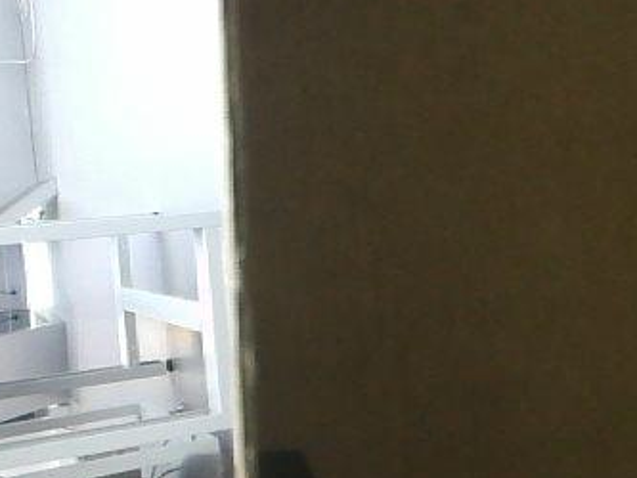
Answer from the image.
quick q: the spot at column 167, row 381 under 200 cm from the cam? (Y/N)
N

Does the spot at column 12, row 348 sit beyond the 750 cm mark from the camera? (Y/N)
N

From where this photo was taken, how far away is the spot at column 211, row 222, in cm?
Approximately 291.3 cm.

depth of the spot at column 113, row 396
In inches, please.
Maybe 141.0 in.

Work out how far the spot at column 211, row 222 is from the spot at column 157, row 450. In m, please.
Around 0.828 m.

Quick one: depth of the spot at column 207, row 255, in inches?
The depth is 114.5 in.

